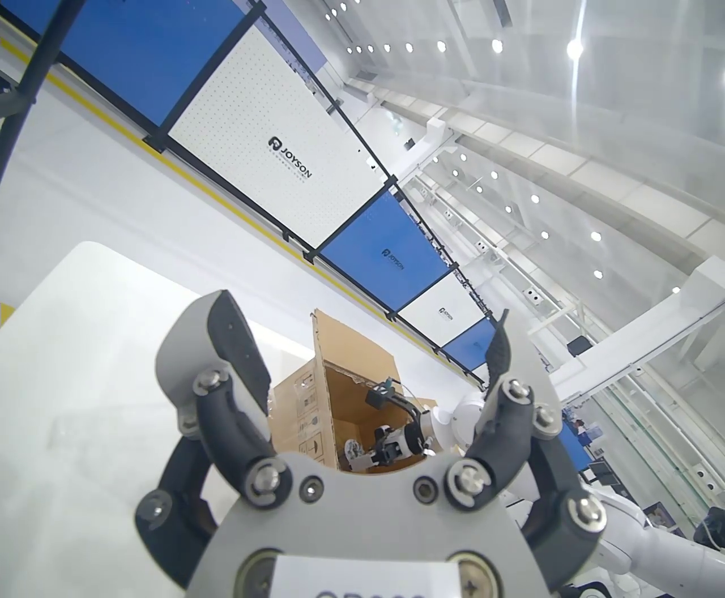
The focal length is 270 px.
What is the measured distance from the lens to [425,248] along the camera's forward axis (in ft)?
10.31

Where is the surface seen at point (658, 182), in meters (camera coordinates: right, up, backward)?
(4.935, 1.995, -4.182)

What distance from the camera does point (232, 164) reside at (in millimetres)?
2088

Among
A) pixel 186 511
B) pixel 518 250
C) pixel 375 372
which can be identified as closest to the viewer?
pixel 186 511

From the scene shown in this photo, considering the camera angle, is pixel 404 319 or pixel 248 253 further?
pixel 404 319

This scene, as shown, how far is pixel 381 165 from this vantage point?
95.60 inches

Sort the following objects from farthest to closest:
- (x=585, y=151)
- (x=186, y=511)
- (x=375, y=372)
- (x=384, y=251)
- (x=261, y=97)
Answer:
(x=585, y=151) → (x=384, y=251) → (x=261, y=97) → (x=375, y=372) → (x=186, y=511)

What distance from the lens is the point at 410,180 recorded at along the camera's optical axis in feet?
26.27

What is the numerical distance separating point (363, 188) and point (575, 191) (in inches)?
212.40

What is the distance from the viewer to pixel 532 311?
670.3cm

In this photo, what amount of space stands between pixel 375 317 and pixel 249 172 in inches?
80.35

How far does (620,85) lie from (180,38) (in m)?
5.82

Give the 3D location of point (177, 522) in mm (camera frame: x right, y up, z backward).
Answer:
(-47, -55, -62)

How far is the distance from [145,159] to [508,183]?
7414 mm

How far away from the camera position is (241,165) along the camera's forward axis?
6.922ft

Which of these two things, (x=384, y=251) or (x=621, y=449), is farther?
(x=621, y=449)

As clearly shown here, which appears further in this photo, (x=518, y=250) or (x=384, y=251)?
(x=518, y=250)

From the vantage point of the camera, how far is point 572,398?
15.979ft

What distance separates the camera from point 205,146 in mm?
1963

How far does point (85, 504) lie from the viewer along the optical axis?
0.862ft

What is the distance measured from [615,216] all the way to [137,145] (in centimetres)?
726.4

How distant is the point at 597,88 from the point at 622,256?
3203 millimetres

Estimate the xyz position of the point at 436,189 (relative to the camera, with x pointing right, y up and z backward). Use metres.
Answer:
(1.961, 3.162, -7.786)
